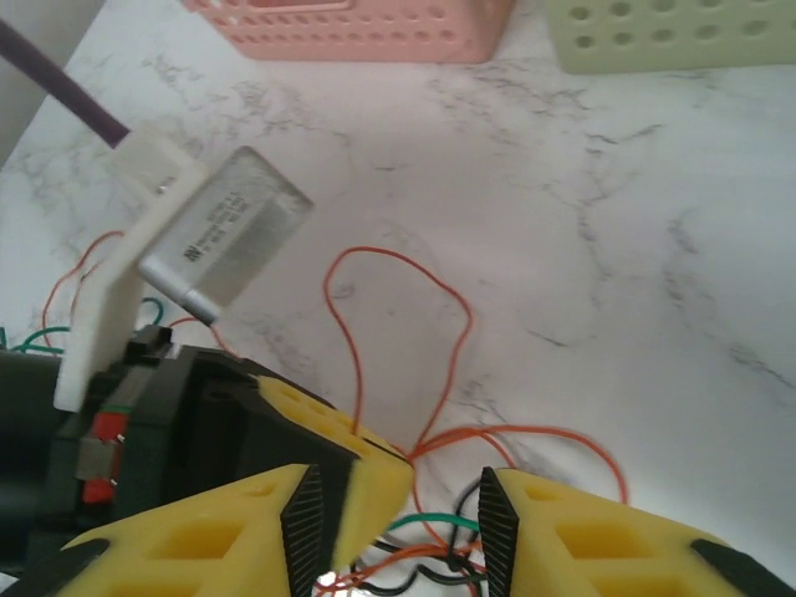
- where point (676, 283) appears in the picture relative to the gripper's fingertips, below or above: above
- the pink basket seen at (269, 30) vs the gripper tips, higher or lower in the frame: higher
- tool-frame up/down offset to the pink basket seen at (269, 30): up 4 in
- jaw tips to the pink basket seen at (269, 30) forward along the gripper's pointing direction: 10 in
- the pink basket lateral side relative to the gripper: left
